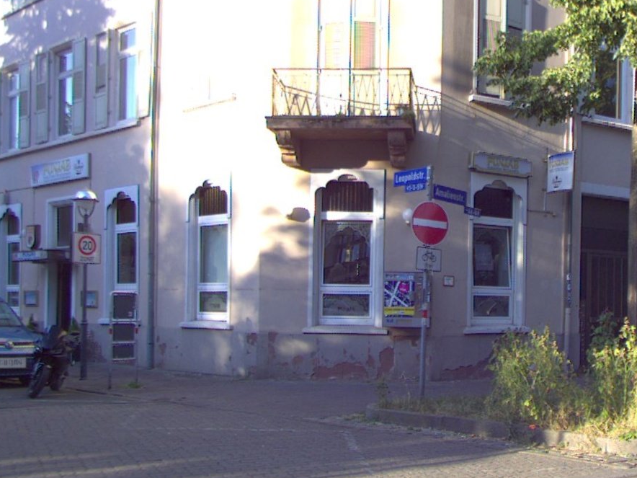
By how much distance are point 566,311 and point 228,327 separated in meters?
7.37

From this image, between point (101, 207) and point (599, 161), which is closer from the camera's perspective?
point (599, 161)

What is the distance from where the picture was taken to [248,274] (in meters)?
14.6

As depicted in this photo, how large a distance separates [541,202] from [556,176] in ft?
2.69

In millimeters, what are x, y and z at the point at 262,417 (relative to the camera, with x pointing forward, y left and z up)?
(9130, 705, -2203)

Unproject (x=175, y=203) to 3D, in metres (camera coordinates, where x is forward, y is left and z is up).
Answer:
(16.29, 3.11, 0.72)

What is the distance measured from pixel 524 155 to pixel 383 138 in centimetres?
359

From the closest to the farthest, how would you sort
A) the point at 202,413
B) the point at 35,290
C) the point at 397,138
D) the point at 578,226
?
the point at 202,413, the point at 397,138, the point at 578,226, the point at 35,290

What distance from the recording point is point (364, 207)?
14.4 meters

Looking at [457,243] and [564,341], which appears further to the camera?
[564,341]

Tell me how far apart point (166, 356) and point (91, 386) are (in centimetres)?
338

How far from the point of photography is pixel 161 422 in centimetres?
882

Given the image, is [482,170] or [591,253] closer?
[482,170]

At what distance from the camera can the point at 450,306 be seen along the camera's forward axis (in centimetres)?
1408

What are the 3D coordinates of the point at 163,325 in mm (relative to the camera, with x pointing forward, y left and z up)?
(16352, 3441, -1889)

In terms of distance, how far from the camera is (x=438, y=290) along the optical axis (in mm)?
13989

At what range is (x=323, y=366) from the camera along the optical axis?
554 inches

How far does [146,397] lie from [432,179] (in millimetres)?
6697

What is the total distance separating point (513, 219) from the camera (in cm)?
1492

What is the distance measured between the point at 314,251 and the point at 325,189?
1217 millimetres

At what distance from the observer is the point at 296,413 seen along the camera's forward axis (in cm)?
955

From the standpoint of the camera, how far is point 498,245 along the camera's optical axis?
15.3 meters

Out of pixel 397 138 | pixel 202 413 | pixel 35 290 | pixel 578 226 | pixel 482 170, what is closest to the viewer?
pixel 202 413
